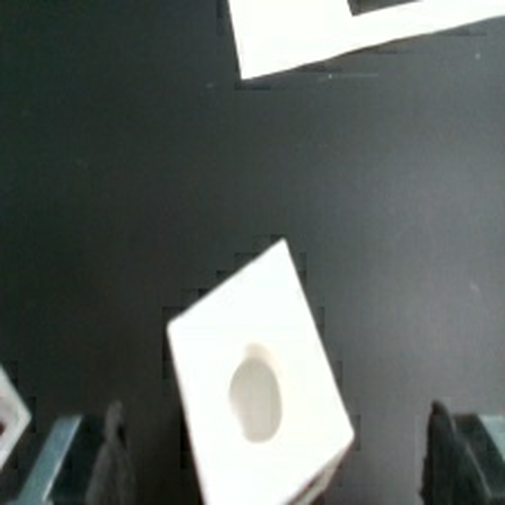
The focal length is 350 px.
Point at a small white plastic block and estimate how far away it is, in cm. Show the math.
Position in the image: (267, 420)
Edges: (185, 411), (325, 361)
Span in pixels = √((325 - 185)² + (411 - 361)²) = 149 px
True span ≈ 3.1 cm
Depth = focal length · true span / span in pixels = 350 · 3.1 / 149 = 7.3 cm
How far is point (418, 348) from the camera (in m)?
0.11
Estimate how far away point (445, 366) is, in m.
0.11
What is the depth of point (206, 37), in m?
0.15
